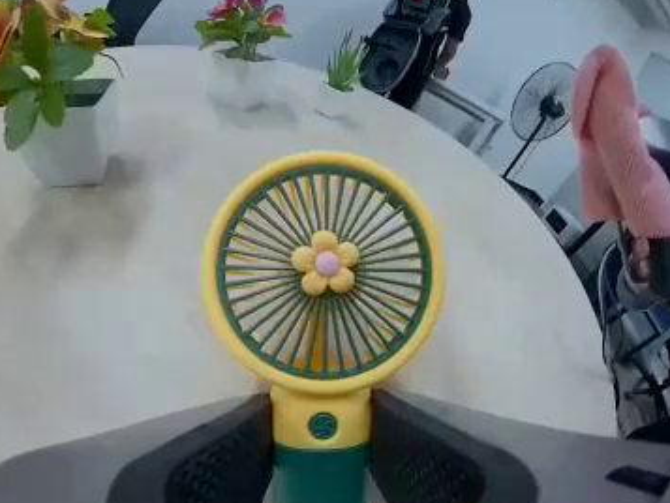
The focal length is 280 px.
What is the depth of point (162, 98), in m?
0.33
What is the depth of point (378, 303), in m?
0.10
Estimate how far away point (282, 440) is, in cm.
9.2
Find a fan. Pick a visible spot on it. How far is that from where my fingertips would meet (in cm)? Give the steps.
Where the fingertips would meet: at (336, 389), depth ≈ 11.0 cm
Fan: at (323, 252), depth ≈ 9.6 cm
Forward = object depth − fingertip depth = 9.6 − 11.0 = -1.4 cm
Right of the fingertips ≈ -0.6 cm
Down from the fingertips ≈ -5.6 cm
Total distance = √(forward² + right² + down²) = √((-1.4)² + (-0.6)² + (-5.6)²) = 5.8 cm
